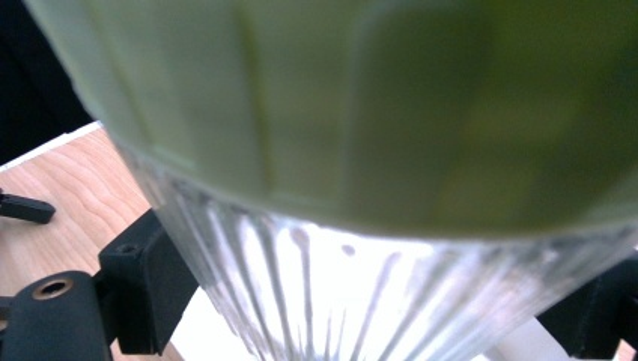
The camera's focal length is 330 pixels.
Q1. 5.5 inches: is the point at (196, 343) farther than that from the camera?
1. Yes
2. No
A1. 1. Yes

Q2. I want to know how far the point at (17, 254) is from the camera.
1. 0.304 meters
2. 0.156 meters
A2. 1. 0.304 meters

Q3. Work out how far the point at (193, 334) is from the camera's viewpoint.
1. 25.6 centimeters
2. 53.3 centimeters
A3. 1. 25.6 centimeters

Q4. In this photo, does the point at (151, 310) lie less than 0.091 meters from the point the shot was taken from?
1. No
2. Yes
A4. 2. Yes

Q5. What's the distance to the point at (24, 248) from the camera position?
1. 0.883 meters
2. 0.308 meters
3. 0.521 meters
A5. 2. 0.308 meters

